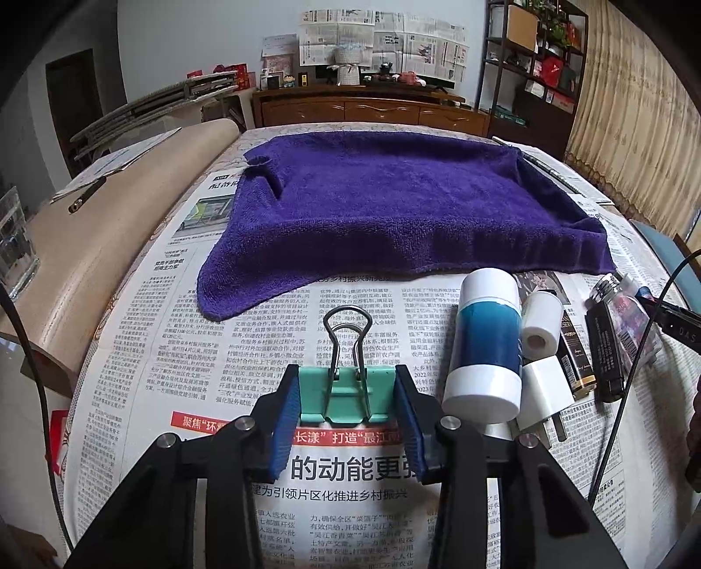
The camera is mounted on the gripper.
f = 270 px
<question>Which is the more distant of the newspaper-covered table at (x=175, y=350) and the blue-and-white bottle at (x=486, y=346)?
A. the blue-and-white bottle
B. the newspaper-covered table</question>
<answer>B</answer>
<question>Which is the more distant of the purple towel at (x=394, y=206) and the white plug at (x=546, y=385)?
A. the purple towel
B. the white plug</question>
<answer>A</answer>
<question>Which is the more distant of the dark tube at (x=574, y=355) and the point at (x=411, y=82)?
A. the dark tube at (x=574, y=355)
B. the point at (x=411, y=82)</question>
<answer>B</answer>
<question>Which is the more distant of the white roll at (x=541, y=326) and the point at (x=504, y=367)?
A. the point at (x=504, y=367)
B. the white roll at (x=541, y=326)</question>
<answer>B</answer>
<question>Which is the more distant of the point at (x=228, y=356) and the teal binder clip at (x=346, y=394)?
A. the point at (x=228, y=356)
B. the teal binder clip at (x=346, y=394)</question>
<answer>A</answer>
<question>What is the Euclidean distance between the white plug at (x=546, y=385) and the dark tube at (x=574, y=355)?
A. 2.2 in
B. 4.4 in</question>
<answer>A</answer>
